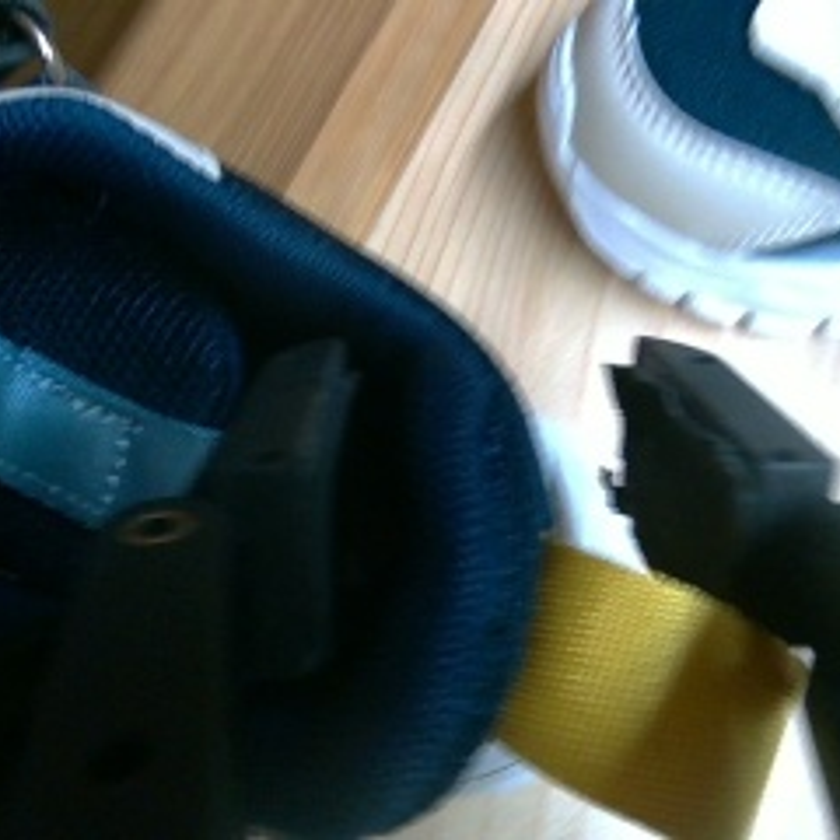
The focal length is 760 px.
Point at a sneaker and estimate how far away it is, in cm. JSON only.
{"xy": [827, 159], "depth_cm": 14.0}
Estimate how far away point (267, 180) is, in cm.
18.4
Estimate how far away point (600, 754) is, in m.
0.080
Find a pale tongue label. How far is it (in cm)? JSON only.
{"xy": [96, 456], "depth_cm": 11.9}
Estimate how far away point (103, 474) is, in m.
0.114
